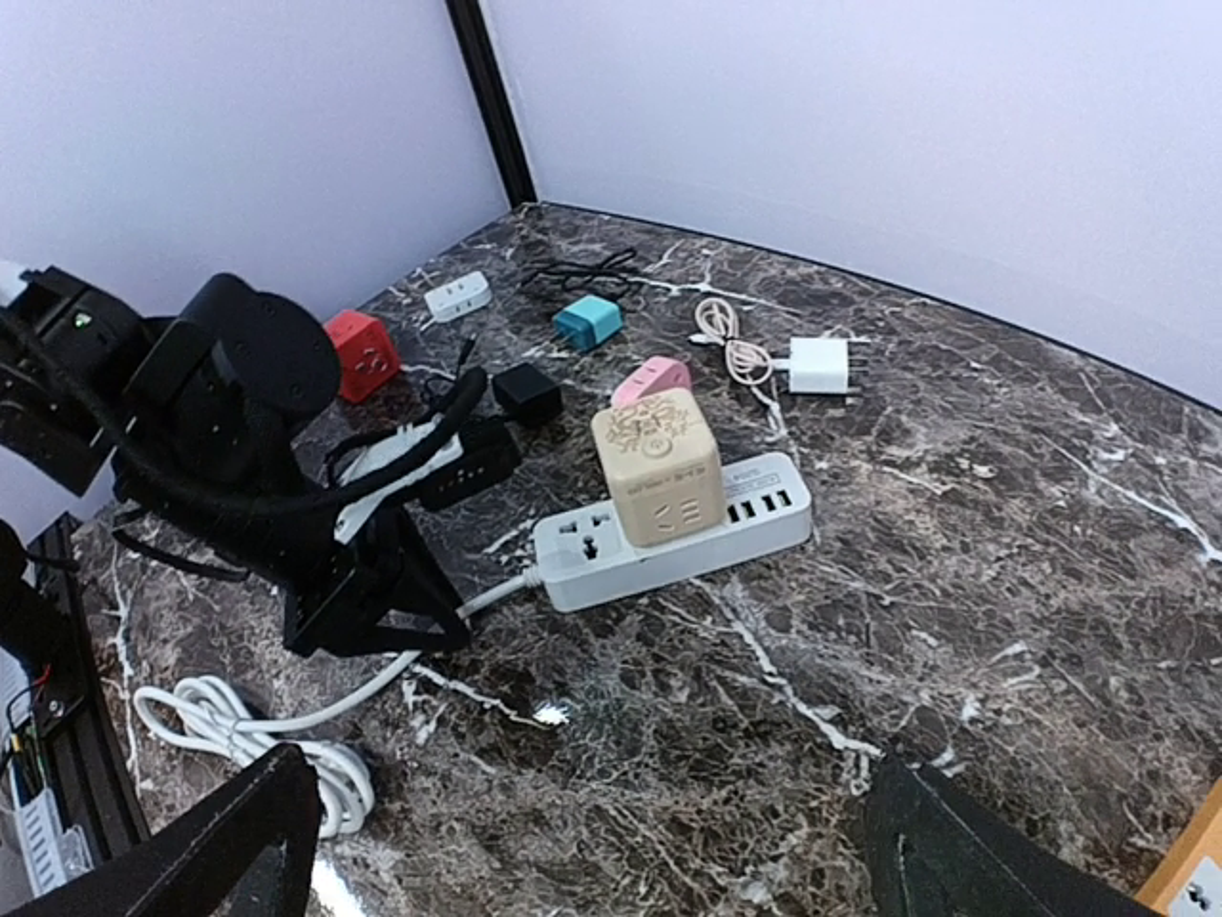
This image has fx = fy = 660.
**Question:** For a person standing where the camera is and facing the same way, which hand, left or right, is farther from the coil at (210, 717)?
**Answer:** right

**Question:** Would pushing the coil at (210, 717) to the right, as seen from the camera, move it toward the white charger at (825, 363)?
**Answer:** yes

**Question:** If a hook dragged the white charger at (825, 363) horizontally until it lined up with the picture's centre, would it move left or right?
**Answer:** left

